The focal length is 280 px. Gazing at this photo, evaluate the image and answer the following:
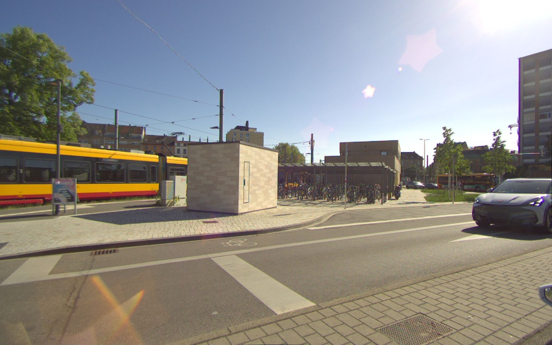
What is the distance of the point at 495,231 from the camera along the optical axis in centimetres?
784

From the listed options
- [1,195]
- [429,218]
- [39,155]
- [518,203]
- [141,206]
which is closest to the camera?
[518,203]

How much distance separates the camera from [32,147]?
14766mm

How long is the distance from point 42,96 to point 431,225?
4640 cm

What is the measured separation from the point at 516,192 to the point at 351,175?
94.1 ft

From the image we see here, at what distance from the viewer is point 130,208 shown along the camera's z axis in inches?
458

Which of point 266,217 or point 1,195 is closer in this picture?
point 266,217

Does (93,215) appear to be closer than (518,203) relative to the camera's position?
No

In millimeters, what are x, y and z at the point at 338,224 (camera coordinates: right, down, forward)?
(1990, 1573, 9293)

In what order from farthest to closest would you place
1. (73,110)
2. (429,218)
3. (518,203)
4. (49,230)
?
(73,110) > (429,218) > (518,203) > (49,230)

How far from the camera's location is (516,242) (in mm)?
6536

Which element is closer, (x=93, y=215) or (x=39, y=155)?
(x=93, y=215)

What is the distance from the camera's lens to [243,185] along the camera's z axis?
11875mm

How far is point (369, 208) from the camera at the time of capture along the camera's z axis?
1405 centimetres

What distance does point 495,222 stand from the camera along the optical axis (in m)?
9.76

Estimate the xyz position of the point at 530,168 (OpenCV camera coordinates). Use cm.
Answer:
(6535, -163, 7315)

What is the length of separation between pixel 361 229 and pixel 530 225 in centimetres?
574

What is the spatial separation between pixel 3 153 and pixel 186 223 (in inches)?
466

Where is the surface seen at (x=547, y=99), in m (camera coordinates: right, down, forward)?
(75.93, -20.38, 79.77)

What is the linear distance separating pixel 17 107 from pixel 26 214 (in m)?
34.9

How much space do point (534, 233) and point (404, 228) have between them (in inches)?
131

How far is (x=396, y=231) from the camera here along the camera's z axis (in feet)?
26.2

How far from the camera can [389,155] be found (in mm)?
35828
